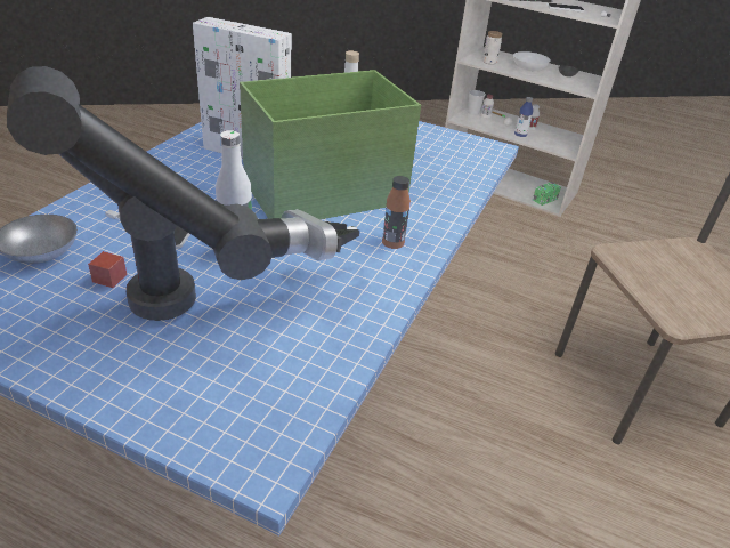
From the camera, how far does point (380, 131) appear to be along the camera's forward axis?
3.860 feet

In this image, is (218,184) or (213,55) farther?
(213,55)

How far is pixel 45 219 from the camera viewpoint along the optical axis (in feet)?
3.640

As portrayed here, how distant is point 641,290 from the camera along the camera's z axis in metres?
1.750

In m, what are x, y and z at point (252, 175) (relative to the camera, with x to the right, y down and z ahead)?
(-0.232, -0.204, 1.263)

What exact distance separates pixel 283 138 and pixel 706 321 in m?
1.270

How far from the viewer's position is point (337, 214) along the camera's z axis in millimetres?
1246

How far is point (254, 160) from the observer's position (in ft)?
4.012

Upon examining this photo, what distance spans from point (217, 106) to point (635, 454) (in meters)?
1.555

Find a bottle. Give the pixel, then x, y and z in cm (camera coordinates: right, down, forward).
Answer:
[396, 214], at (5.8, -11.0, 112.7)

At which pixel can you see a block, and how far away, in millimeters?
[107, 270], 995 millimeters

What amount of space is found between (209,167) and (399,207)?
501 millimetres

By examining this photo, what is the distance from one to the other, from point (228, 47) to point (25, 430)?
124.9 cm

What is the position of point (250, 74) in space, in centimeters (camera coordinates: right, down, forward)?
(-24.2, -42.0, 129.0)

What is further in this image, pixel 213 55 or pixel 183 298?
pixel 213 55

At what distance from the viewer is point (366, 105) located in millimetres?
1359

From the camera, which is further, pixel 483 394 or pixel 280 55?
pixel 483 394

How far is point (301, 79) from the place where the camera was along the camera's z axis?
1.254 meters

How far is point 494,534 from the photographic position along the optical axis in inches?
63.47

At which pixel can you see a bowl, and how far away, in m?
[37, 238], 1.102 m
